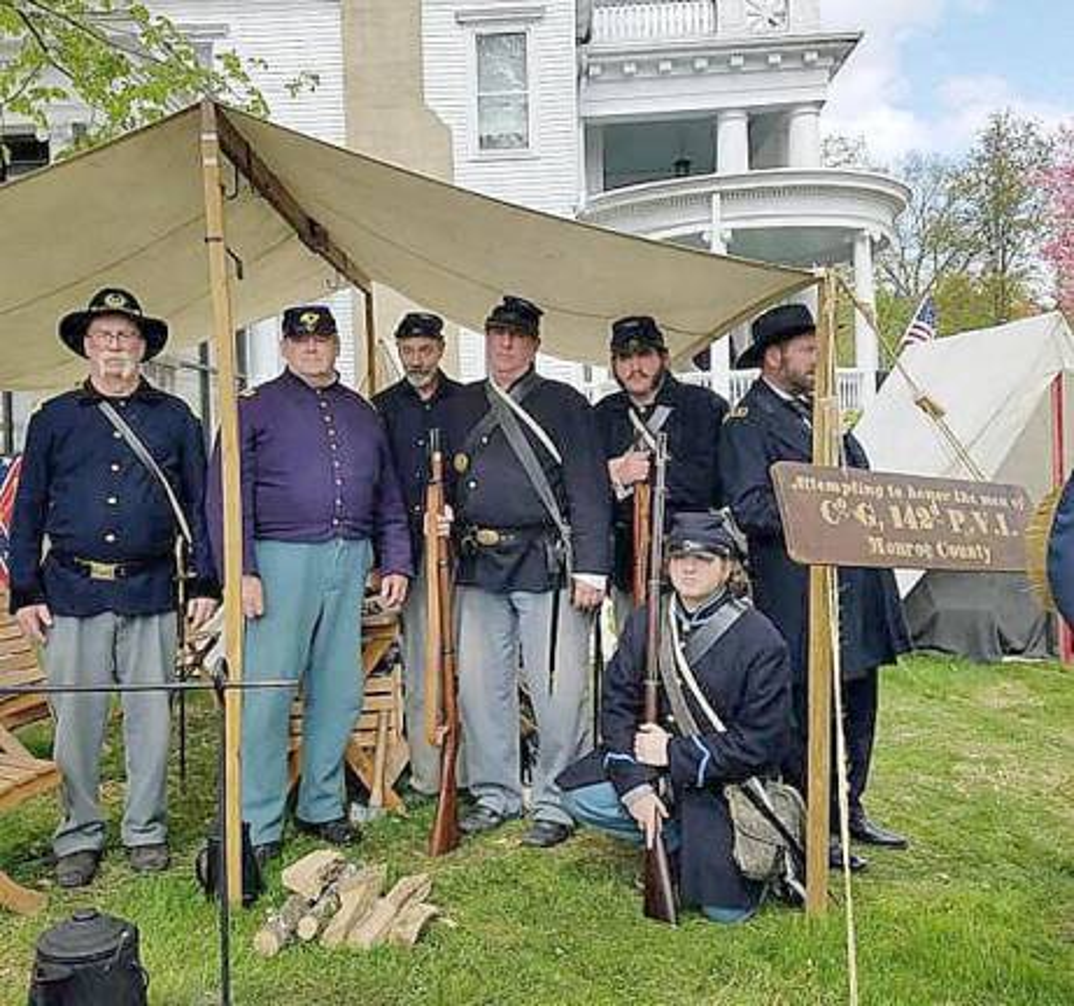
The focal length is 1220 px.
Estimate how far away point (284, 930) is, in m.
3.172
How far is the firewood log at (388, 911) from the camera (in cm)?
329.5
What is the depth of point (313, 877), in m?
3.355
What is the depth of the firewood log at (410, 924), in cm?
324.8
